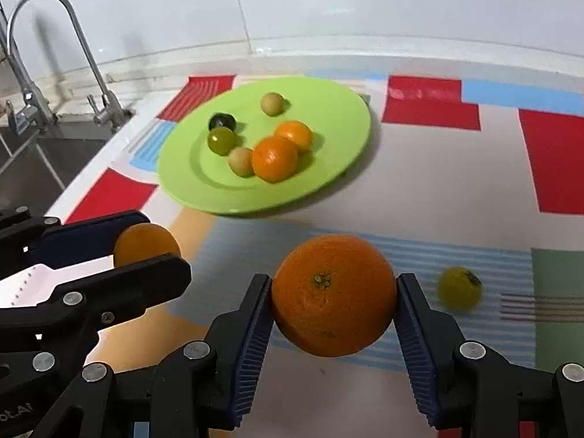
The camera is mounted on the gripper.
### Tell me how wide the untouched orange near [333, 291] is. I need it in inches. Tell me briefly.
The width across the untouched orange near [333, 291] works out to 1.5 inches.

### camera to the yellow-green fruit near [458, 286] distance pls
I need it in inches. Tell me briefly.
From the viewpoint of this photo, the yellow-green fruit near [458, 286] is 7.7 inches away.

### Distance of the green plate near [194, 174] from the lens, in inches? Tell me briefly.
The range from the camera to the green plate near [194, 174] is 12.7 inches.

